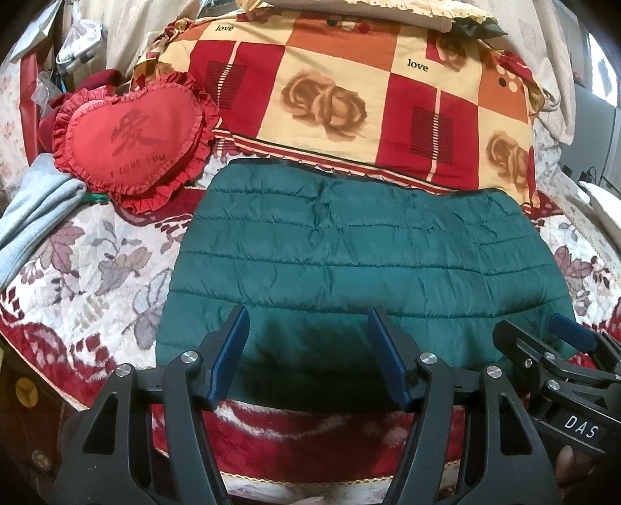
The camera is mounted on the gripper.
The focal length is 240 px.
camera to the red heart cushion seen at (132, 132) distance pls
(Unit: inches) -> The camera is 14.9 inches from the red heart cushion seen at (132, 132).
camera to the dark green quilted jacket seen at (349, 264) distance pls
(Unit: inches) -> The camera is 7.4 inches from the dark green quilted jacket seen at (349, 264).
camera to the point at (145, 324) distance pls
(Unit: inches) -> The camera is 9.3 inches from the point at (145, 324).
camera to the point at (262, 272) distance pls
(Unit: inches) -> The camera is 7.5 inches from the point at (262, 272).
